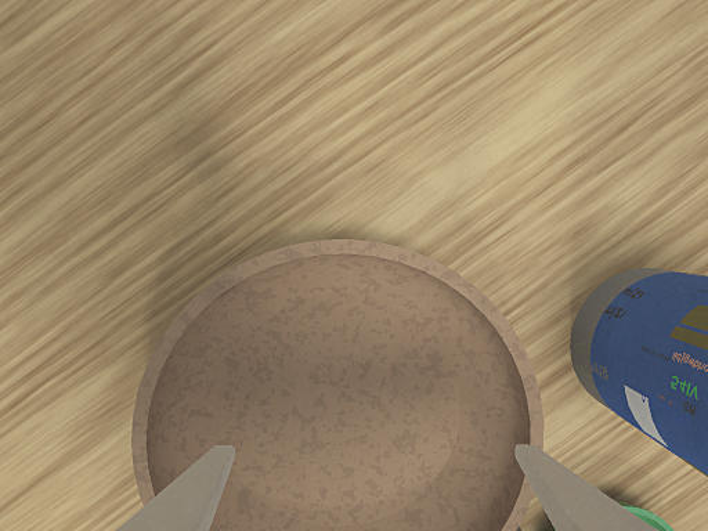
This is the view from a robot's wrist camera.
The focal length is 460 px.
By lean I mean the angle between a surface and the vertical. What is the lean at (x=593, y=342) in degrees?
1°
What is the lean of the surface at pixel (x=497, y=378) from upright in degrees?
36°
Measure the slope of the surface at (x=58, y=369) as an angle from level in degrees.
0°
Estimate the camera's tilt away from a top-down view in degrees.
7°
